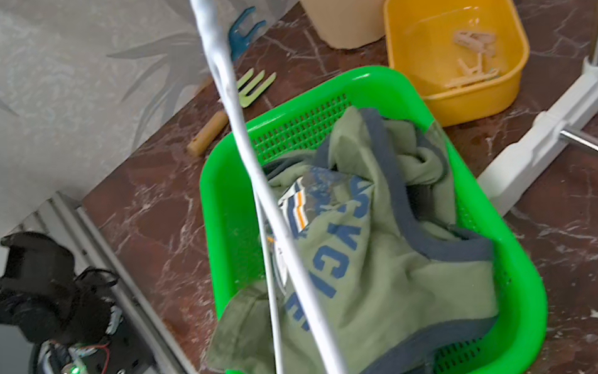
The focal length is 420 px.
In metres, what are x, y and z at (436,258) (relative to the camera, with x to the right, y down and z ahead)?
(0.112, 0.054, 0.327)

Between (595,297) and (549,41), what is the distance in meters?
0.35

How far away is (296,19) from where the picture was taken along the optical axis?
830mm

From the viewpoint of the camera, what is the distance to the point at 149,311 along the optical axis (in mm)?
574

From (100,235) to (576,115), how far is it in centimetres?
67.7

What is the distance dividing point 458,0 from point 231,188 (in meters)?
0.43

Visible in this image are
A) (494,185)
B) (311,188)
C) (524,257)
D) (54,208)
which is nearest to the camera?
(524,257)

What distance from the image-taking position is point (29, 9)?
0.69 meters

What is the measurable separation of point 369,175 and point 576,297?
0.23 m

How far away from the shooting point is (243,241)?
0.49 meters

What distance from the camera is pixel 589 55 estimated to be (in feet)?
1.43

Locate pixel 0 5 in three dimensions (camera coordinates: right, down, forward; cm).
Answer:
(-40.2, -22.8, 66.7)

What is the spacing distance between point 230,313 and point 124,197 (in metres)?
0.41

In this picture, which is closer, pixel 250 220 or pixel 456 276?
pixel 456 276

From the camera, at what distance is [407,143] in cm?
39.3

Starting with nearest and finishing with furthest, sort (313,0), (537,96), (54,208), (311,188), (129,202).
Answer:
(311,188) < (537,96) < (313,0) < (129,202) < (54,208)

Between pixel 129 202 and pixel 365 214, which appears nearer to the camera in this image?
pixel 365 214

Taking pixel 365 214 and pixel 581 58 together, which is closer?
pixel 365 214

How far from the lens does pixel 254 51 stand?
0.82 m

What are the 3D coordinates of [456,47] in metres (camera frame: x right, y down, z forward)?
(0.233, -0.189, 0.612)

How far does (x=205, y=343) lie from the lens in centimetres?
51.0

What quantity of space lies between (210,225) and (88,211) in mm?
366

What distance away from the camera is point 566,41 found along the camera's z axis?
1.788 ft
